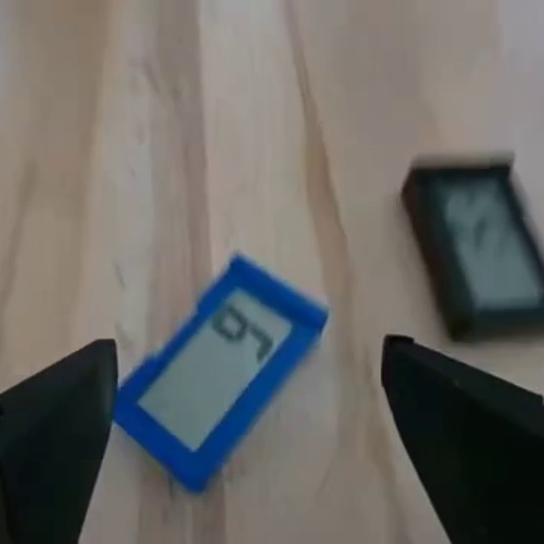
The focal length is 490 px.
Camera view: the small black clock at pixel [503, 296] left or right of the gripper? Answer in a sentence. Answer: To bring the tool in line with the small black clock at pixel [503, 296], nudge it right.
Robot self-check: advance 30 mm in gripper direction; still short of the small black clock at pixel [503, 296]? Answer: Yes.
